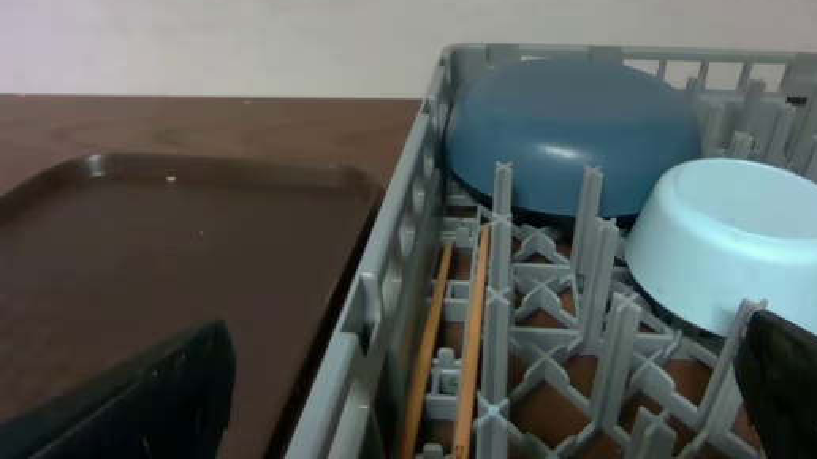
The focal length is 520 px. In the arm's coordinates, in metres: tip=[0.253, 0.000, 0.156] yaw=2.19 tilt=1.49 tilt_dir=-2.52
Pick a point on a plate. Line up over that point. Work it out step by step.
Plate: at (569, 127)
Spot straight below the gripper: below the image
Gap right in the image ≈ 0.056 m
Gap up in the image ≈ 0.236 m
Image right, in the arm's axes = (cos(yaw), sin(yaw)) = (cos(2.19), sin(2.19)) = (-0.580, 0.814)
Image up, in the arm's axes = (-sin(yaw), cos(yaw)) = (-0.814, -0.580)
Move = gap right × image right + gap up × image up = 0.056 × (-0.580, 0.814) + 0.236 × (-0.814, -0.580) = (-0.225, -0.091) m
Target = tip + move = (0.253, 0.000) + (-0.225, -0.091) = (0.028, -0.091) m
Distance to move = √((-0.225)² + (-0.091)²) = 0.243 m
Lined up to begin with (within 0.02 m)? 0.243 ≥ 0.02, so no
